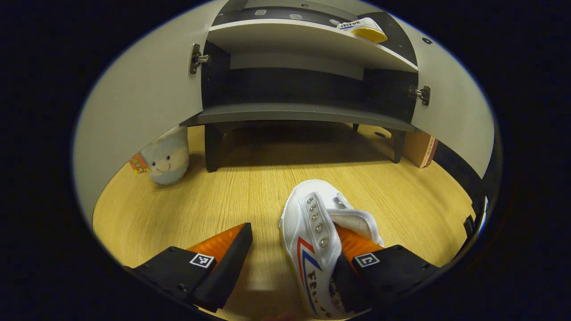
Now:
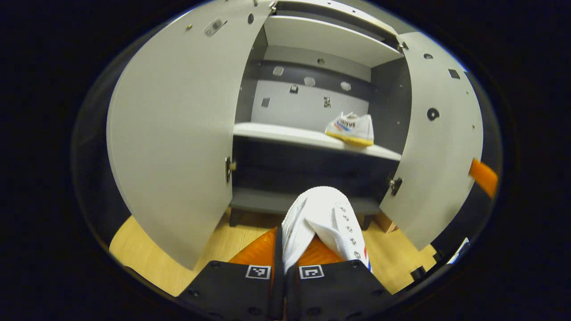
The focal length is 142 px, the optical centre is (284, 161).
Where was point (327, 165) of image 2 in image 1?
[330, 88]
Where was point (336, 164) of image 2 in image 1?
[340, 87]
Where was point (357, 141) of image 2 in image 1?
[369, 29]
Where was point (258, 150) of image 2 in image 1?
[241, 76]
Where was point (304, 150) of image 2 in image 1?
[300, 70]
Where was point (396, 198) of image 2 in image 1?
[430, 108]
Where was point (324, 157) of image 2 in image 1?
[325, 78]
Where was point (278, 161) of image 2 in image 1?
[268, 85]
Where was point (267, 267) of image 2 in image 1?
on the gripper
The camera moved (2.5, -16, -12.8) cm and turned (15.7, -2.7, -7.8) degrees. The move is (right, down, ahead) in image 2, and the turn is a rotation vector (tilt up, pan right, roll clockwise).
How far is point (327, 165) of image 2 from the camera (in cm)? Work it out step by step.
Same point in image 1: (330, 88)
Lens distortion: too large to triangulate
Estimated depth ≈ 59.2 cm
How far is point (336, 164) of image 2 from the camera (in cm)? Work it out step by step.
Same point in image 1: (340, 87)
Lens distortion: too large to triangulate
Estimated depth ≈ 59.1 cm
